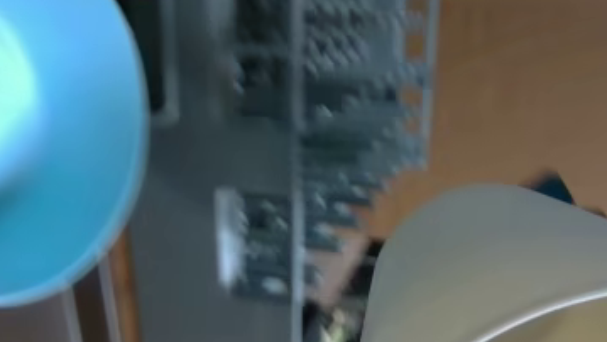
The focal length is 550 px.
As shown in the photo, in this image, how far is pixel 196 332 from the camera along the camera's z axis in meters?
0.32

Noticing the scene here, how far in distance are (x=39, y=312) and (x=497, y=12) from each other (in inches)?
29.71

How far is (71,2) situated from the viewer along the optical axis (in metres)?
0.21

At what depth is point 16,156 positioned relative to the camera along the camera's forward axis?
231 millimetres

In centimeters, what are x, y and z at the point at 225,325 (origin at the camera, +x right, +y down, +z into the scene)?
(-4.4, 8.9, 31.3)

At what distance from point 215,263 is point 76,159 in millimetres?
100

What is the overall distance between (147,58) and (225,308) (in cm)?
14.0

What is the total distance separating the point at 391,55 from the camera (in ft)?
2.13

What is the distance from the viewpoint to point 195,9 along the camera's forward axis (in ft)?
0.89

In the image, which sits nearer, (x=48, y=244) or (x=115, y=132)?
(x=48, y=244)

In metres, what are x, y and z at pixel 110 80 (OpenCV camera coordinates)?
(-0.078, -0.036, 0.233)

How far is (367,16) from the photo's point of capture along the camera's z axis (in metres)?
0.61

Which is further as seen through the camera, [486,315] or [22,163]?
[22,163]

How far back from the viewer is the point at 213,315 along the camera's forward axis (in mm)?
313

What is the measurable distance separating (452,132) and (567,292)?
84.4 centimetres

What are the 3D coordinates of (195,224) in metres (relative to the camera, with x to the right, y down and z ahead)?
(-0.058, 0.029, 0.301)

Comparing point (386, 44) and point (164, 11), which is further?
point (386, 44)

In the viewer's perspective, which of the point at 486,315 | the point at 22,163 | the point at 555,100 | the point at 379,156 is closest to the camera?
the point at 486,315

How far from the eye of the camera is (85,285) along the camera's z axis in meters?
0.28

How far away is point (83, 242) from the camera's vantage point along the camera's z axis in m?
0.21

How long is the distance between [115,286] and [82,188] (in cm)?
10.1

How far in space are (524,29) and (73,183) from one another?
750 millimetres

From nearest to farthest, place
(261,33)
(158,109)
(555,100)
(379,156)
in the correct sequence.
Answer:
1. (261,33)
2. (158,109)
3. (379,156)
4. (555,100)
